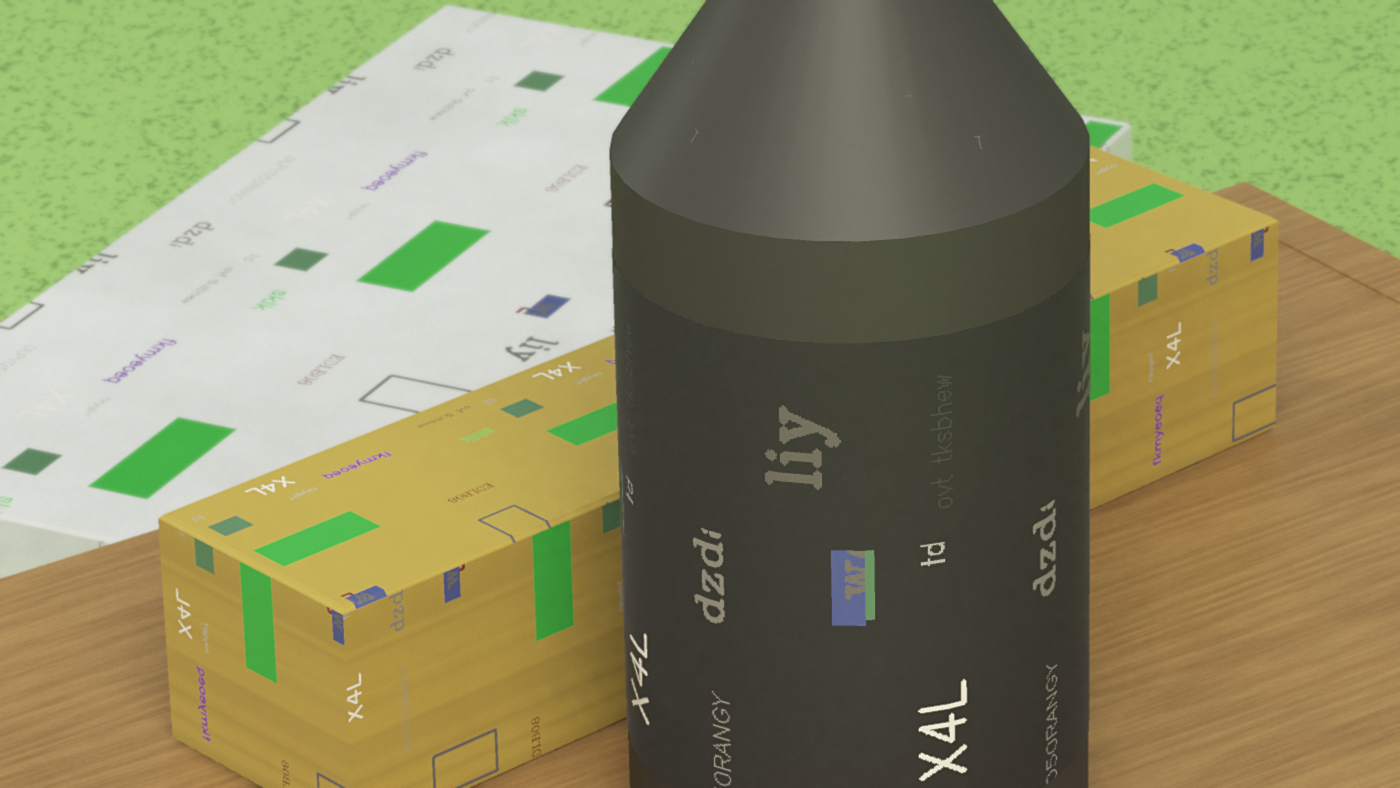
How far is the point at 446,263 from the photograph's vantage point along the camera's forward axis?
4.769ft

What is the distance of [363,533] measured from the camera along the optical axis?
0.93 m

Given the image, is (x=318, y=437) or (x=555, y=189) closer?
(x=318, y=437)

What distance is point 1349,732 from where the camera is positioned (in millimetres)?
949

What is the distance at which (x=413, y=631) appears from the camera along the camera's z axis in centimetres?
92.0

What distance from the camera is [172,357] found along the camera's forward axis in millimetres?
1412

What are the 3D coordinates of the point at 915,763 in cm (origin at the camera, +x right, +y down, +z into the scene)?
(3.0, 5.1, 89.1)

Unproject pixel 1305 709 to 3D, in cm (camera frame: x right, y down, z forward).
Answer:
(9.0, 4.7, 95.5)

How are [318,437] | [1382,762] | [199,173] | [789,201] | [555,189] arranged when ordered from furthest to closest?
[199,173] > [555,189] > [318,437] > [1382,762] > [789,201]

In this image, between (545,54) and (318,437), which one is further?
(545,54)

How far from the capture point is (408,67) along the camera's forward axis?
1558mm

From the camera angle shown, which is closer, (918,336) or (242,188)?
(918,336)

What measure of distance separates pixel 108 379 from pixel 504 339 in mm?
87

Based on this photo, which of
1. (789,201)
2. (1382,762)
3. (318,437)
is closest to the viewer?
(789,201)

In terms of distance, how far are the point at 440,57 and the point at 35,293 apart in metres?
0.12

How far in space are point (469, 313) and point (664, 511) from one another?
1.784ft

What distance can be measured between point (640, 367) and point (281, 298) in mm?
562

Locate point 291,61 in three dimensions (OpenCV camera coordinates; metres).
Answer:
(-0.108, -0.088, 1.705)

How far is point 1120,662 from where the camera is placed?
97.0cm

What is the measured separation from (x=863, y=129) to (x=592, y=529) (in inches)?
4.13

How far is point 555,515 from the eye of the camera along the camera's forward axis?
935 mm

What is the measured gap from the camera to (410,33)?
1577 millimetres

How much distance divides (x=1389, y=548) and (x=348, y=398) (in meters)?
0.43
